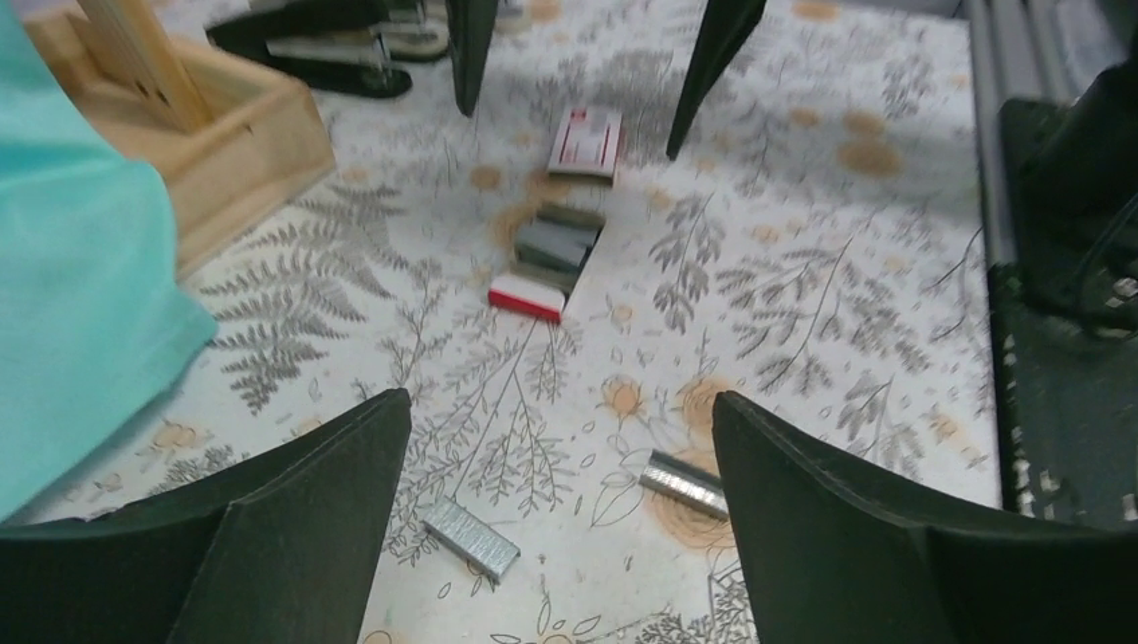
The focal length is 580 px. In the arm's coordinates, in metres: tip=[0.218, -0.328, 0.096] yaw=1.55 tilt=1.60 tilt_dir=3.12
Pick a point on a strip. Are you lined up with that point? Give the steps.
Strip: at (456, 526)
Where the gripper would land if lowered vertically: (566, 533)
Gap right in the picture: about -0.040 m
Gap up in the picture: about 0.000 m
Picture right, in the arm's axes = (cos(yaw), sin(yaw)) = (cos(1.55), sin(1.55)) = (0.021, 1.000)
Picture up, in the arm's axes = (-sin(yaw), cos(yaw)) = (-1.000, 0.021)
Move = gap right * picture right + gap up * picture up = -0.040 * (0.021, 1.000) + 0.000 * (-1.000, 0.021) = (-0.001, -0.040) m
New position = tip + move = (0.218, -0.328) + (-0.001, -0.040) = (0.217, -0.368) m
Distance to move = sqrt((-0.001)^2 + (-0.040)^2) = 0.040 m
Lined up (within 0.02 m)? 0.040 >= 0.02, so no
